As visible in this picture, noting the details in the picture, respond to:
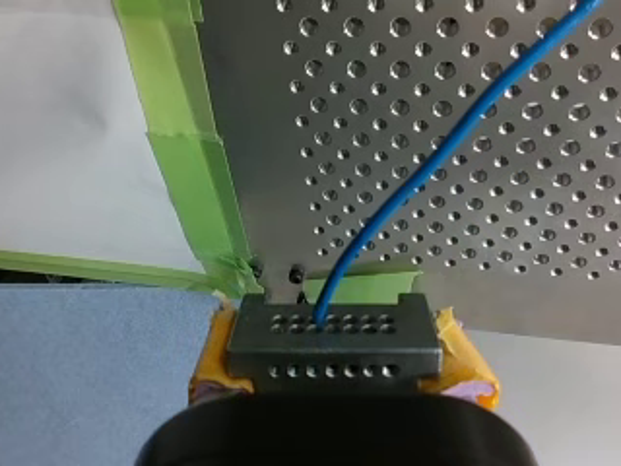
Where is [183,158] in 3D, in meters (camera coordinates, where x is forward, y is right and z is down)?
(0.352, -0.076, -0.045)

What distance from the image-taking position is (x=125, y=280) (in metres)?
0.47

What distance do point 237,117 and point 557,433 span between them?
1.287 ft

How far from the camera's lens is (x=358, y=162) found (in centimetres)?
32.4

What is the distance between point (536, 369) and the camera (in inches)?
17.41

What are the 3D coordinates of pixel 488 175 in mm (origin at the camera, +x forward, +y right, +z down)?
(312, 95, -31)

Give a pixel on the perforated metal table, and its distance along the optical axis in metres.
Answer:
[608,204], 0.308 metres

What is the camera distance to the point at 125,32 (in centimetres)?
29.7

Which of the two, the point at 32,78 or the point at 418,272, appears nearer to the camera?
the point at 32,78

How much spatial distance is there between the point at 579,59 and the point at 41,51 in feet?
0.88

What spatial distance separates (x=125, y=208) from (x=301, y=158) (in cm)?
14.2

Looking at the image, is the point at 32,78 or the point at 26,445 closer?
the point at 32,78

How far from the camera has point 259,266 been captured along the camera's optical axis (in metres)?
0.41

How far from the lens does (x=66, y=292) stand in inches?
19.23

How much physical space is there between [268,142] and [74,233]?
0.629ft

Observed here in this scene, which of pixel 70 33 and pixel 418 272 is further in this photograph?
pixel 418 272

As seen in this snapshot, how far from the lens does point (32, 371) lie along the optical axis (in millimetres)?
537

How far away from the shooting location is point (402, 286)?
1.247 feet

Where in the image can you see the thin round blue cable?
(451,146)
